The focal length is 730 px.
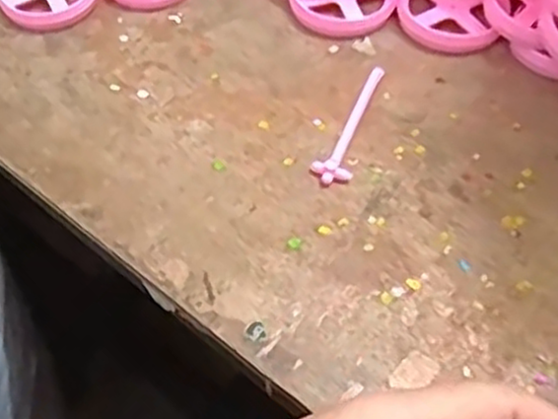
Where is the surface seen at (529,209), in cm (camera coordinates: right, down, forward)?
(12.5, 0.0, 38.6)

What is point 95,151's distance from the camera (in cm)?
39.6

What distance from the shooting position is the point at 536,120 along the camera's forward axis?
423mm

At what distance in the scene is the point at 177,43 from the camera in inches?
17.61

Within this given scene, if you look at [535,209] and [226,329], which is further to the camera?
[535,209]

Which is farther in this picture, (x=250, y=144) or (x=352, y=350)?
(x=250, y=144)

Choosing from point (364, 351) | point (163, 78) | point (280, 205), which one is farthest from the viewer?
point (163, 78)

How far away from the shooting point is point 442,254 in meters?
0.367

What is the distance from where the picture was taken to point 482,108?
1.398ft

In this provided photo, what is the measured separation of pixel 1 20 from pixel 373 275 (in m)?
0.283

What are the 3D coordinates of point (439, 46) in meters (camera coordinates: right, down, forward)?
(0.093, -0.096, 0.453)

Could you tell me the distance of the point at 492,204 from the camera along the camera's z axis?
38.8 centimetres

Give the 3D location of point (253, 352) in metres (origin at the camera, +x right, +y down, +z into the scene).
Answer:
(-0.012, 0.065, 0.331)

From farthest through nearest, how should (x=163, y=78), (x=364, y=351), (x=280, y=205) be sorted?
(x=163, y=78)
(x=280, y=205)
(x=364, y=351)

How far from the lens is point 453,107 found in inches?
16.76

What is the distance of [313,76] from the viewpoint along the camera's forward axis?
43.6 cm

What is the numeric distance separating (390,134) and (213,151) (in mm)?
97

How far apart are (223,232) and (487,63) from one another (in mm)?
193

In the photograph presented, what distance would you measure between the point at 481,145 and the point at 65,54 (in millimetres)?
247

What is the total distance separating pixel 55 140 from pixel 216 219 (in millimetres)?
107

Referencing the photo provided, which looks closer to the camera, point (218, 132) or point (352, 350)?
point (352, 350)

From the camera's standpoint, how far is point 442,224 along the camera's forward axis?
0.380 meters

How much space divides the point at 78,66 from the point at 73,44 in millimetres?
19
